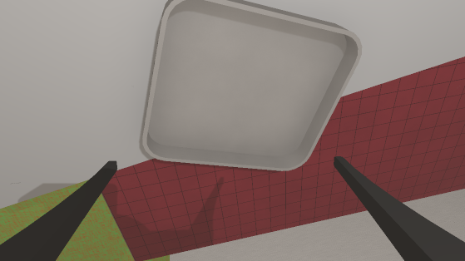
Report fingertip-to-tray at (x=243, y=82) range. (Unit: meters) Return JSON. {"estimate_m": 0.144}
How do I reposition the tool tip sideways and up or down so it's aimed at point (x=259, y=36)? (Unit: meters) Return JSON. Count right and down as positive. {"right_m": 0.030, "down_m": -0.050}
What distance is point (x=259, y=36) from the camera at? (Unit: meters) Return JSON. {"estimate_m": 0.242}
